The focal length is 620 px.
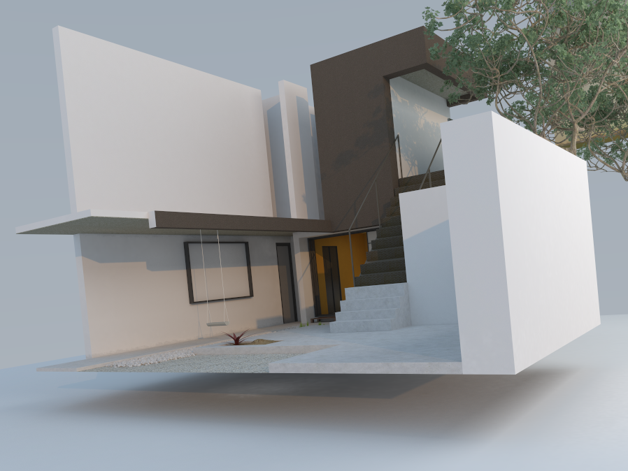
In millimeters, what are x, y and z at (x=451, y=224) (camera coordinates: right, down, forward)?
(1281, -97, 5825)

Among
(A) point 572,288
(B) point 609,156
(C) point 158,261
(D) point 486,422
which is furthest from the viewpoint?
(B) point 609,156

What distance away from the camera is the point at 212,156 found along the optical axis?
13.8 m

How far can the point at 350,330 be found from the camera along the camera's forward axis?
33.5 ft

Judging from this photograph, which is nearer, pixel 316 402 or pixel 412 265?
pixel 316 402

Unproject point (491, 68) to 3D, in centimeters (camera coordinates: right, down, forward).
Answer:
(292, -275, 1057)

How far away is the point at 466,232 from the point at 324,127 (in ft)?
28.4

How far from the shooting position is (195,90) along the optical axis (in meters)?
13.7

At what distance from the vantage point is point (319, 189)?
56.7 feet

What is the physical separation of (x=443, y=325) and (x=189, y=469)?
5316mm

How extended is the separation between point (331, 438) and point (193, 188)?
318 inches

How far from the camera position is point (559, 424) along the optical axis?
601 cm

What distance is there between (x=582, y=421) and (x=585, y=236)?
3.33 m

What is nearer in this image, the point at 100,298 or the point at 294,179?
the point at 100,298

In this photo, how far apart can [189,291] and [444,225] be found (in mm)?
5465

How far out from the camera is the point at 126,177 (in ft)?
38.6

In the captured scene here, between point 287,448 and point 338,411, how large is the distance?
1.67 m

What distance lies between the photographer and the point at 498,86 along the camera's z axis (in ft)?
36.1

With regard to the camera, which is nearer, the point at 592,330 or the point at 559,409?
the point at 559,409

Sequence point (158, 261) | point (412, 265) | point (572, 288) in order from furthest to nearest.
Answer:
point (158, 261) > point (412, 265) > point (572, 288)

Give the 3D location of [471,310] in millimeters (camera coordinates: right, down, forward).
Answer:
(1458, 695, 5698)

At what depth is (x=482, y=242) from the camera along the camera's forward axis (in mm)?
5655

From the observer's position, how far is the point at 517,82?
11.1 meters
